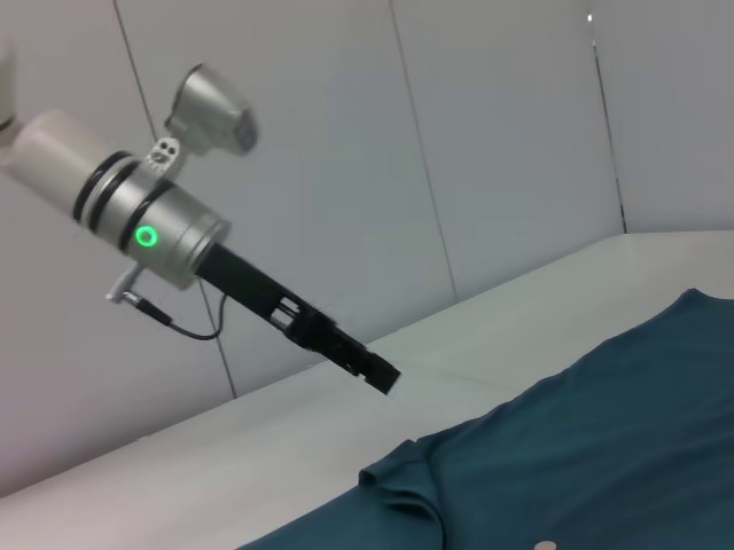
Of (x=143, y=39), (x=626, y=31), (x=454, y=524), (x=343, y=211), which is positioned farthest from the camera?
(x=626, y=31)

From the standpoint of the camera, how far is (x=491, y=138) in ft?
3.747

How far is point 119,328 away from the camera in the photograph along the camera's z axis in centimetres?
87.5

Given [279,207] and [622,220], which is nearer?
[279,207]

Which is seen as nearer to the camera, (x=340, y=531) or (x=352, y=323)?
(x=340, y=531)

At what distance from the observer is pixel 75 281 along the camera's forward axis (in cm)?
84.6

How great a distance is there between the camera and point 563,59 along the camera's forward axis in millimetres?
1204

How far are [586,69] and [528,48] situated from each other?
0.134m

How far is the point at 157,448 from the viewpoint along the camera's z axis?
31.98 inches

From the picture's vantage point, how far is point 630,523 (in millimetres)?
442

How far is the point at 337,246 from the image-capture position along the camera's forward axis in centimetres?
101.7

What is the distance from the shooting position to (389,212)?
105.7 cm

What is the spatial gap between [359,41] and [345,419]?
56.4 centimetres

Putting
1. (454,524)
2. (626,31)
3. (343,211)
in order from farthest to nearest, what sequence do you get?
(626,31), (343,211), (454,524)

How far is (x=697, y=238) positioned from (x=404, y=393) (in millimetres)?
626

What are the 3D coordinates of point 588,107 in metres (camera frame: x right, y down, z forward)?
(0.381, -0.302, 1.239)

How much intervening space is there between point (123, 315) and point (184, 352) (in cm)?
9.1

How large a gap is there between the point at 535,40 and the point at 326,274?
0.543 meters

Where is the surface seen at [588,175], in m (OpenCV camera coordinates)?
(0.385, -0.183, 1.252)

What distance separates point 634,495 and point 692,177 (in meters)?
0.834

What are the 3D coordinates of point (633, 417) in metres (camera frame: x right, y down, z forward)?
(0.214, 0.116, 0.578)

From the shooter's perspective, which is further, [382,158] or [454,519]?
[382,158]

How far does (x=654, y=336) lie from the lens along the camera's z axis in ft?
2.441
